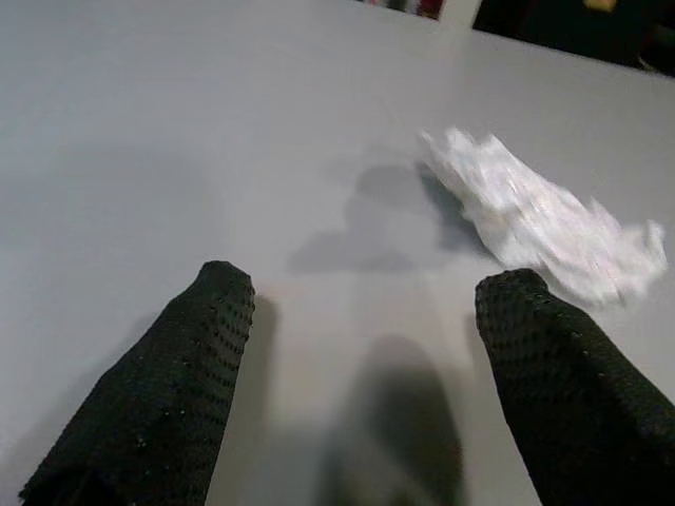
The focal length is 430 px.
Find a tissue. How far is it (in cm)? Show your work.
Pixel: (531, 221)
Edge pixels: (428, 163), (651, 282)
Apparent size = sqrt((651 - 428)^2 + (282 - 163)^2) = 253 px
Real size: about 9.1 cm
Distance = focal length * real size / apparent size = 430 * 9.1 / 253 = 15.5 cm
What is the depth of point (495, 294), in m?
0.093
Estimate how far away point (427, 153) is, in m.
0.172
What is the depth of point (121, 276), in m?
0.113
